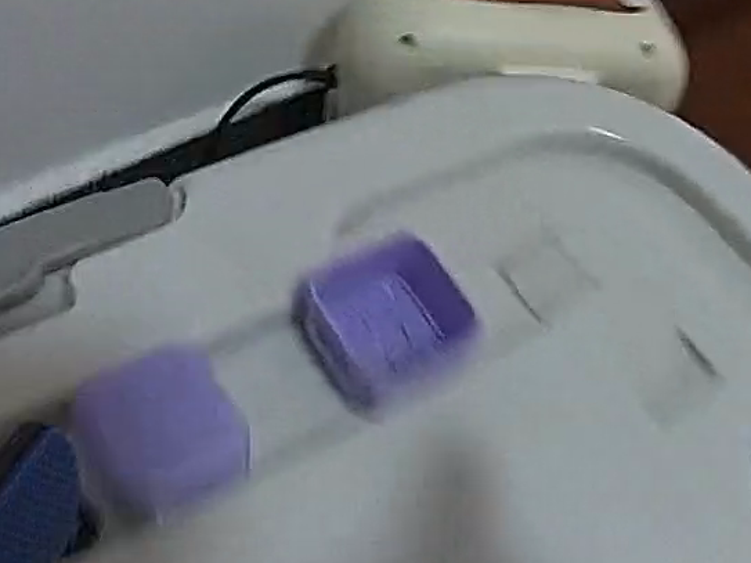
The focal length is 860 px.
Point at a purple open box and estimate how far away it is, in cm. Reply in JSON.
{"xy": [389, 324], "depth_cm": 18.4}
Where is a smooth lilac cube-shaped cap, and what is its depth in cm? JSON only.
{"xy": [163, 435], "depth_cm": 15.9}
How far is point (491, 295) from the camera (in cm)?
21.6
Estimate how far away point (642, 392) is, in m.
0.21
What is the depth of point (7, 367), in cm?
16.8
